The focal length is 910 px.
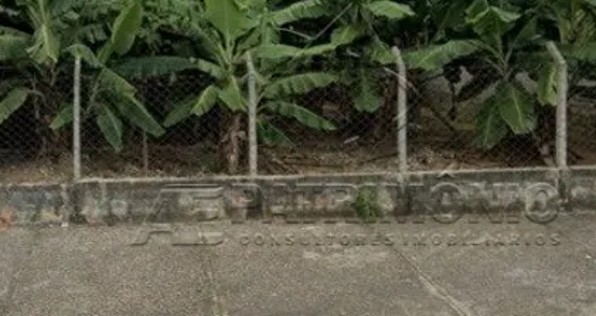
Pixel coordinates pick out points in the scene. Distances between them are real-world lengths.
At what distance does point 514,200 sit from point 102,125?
4568 millimetres

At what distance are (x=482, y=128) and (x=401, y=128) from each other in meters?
1.28

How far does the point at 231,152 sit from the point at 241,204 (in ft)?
2.56

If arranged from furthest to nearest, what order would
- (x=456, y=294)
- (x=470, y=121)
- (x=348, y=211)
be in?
(x=470, y=121) → (x=348, y=211) → (x=456, y=294)

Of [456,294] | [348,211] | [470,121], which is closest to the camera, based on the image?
[456,294]

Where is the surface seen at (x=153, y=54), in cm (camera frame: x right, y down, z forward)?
(-169, -122, 1073)

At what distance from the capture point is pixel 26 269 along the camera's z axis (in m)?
8.03

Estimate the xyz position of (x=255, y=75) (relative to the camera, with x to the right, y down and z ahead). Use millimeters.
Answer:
(-457, -893, 9845)

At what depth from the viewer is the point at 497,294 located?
7.31m

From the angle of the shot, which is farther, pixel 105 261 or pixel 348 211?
pixel 348 211

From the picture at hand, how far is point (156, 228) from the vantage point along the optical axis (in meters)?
9.42

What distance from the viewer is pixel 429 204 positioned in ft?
32.1

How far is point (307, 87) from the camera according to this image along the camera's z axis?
33.0 feet

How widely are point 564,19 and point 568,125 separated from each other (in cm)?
169

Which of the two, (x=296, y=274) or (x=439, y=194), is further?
(x=439, y=194)

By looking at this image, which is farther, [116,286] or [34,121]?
[34,121]

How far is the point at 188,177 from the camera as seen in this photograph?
987 cm

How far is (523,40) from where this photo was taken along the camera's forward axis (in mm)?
10512

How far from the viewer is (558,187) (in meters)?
9.86

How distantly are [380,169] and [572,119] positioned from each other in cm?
285

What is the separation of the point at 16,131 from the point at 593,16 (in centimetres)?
695

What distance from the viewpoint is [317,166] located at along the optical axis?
10.8m

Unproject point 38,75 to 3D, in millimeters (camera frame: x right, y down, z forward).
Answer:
(-2896, -925, 10289)
